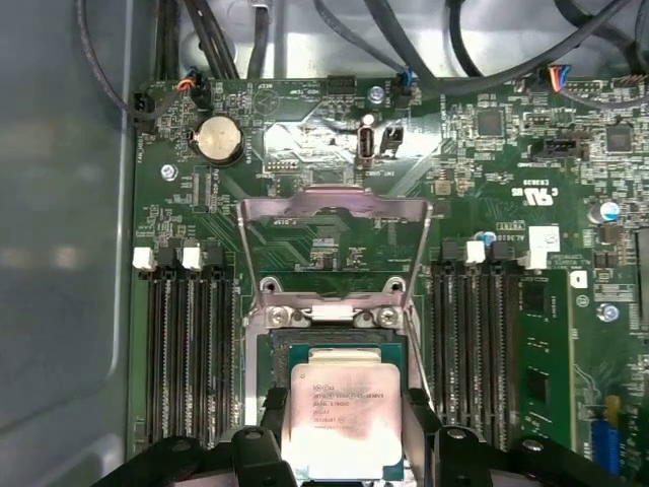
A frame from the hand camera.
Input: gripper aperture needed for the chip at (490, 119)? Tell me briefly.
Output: The chip at (490, 119): about 0.012 m.
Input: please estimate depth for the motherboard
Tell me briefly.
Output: Close to 0.179 m.
